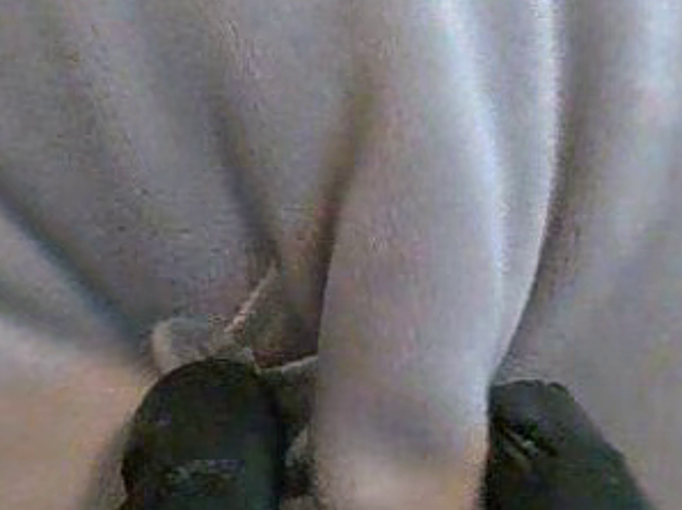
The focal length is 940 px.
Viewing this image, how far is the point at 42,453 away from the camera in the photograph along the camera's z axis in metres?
0.094

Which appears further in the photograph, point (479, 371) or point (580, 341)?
point (580, 341)

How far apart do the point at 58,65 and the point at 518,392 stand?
54 mm

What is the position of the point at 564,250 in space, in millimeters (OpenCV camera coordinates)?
(23, 0, 101)

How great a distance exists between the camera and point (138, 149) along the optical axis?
93 mm

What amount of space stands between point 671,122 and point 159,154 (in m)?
0.055

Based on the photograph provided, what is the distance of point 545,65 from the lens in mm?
97

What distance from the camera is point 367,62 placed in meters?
0.088

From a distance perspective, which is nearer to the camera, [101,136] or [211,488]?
[211,488]

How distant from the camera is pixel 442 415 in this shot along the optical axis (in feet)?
0.264

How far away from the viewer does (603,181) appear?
0.331 feet

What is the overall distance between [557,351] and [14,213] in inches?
2.36

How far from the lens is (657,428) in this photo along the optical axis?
0.106m

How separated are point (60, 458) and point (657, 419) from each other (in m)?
0.066

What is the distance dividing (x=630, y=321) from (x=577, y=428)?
0.027 metres

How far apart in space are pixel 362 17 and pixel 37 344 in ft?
0.157

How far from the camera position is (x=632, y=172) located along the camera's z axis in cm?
10.2

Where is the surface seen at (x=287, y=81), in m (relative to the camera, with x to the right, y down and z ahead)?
(-0.005, -0.016, 0.089)

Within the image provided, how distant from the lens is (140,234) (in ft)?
0.318

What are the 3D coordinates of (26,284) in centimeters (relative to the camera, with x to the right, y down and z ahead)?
(-3.4, 0.3, 9.9)
